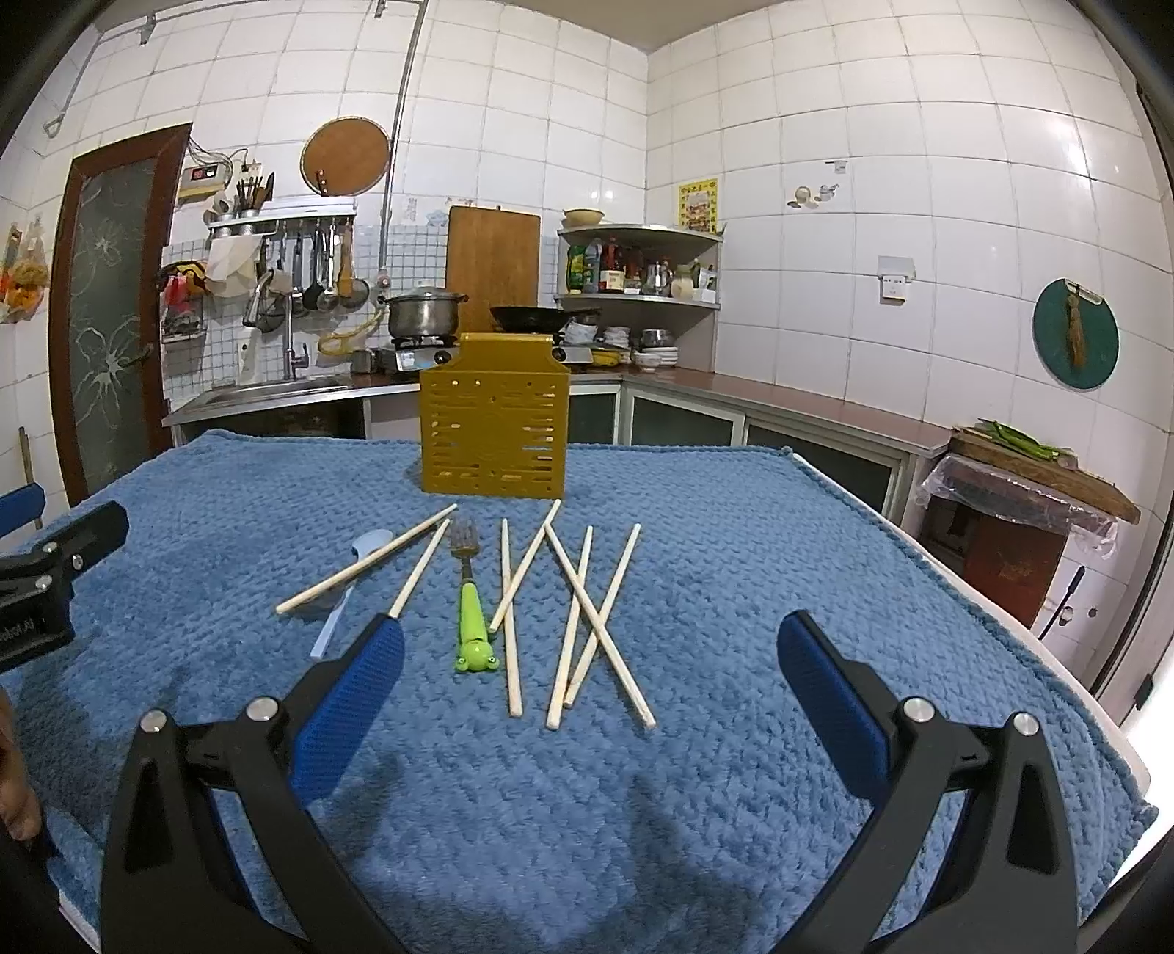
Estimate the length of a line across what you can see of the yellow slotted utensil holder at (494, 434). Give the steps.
Actual size ≈ 15.3 cm
Edges: (419, 412), (568, 418)
Size in the image = sqrt((568 - 419)^2 + (418 - 412)^2) = 149 px
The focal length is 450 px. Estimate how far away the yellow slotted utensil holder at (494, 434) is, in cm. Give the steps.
Depth = focal length * actual size / size in the image = 450 * 15.3 / 149 = 46.2 cm
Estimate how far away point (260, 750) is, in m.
0.05
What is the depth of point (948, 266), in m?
1.02
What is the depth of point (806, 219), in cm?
142.7
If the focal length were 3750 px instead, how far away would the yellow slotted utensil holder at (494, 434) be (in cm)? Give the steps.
Depth = focal length * actual size / size in the image = 3750 * 15.3 / 149 = 385.1 cm
